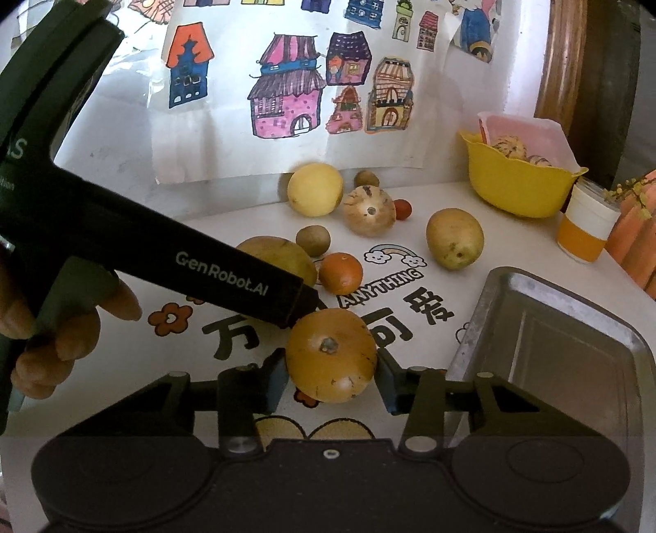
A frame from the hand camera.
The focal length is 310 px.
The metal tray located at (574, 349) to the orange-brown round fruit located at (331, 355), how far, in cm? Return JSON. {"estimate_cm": 22.3}
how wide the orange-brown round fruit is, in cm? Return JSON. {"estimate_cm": 3.9}
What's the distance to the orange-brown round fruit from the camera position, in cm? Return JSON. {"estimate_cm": 11.9}
